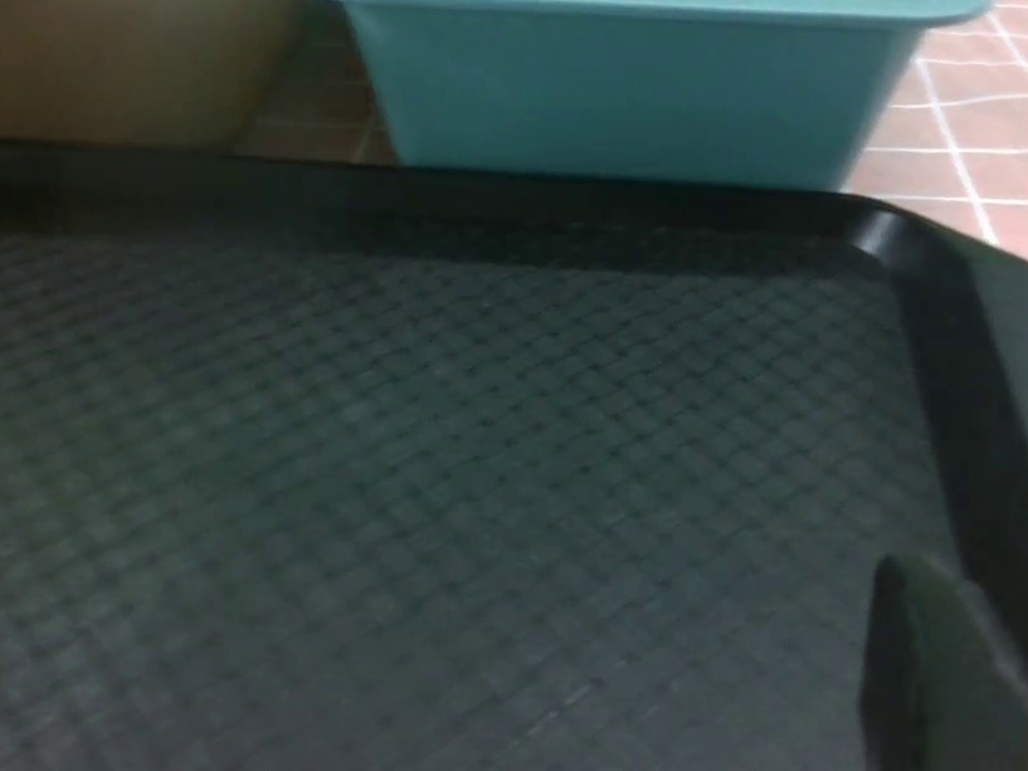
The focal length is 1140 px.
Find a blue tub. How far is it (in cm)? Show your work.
Position in the image: (709, 87)
Edge pixels: (354, 27), (929, 27)
Size in pixels = 929 - 354 = 575 px
True size ≈ 18.5 cm
Distance = focal length × true size / size in pixels = 1140 × 18.5 / 575 = 36.7 cm
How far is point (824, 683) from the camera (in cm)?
27.2
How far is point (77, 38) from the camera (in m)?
0.386
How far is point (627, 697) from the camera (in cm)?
26.7
